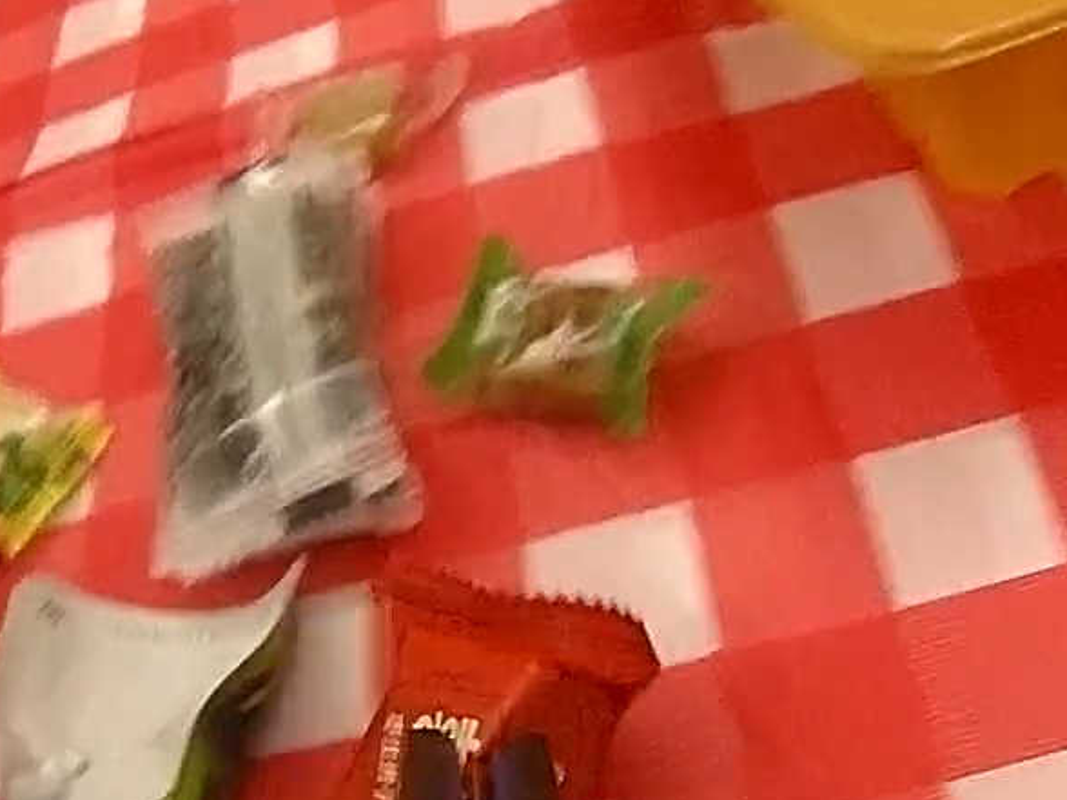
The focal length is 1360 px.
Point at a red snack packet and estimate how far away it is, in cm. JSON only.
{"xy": [498, 702], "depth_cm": 14.3}
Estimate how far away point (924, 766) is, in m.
0.180
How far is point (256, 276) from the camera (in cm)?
24.7
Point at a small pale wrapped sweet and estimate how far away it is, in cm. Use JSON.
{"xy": [356, 113], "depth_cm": 28.2}
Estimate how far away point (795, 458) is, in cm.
21.6
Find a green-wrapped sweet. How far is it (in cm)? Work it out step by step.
Location: (561, 349)
Edge pixels: (544, 418), (576, 267)
Apparent span = √((576 - 544)² + (418 - 267)²) = 154 px
Physical span ≈ 2.7 cm
Depth = focal length · physical span / apparent span = 1360 · 2.7 / 154 = 23.8 cm
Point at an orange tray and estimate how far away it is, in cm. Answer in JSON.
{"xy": [1015, 95], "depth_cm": 20.0}
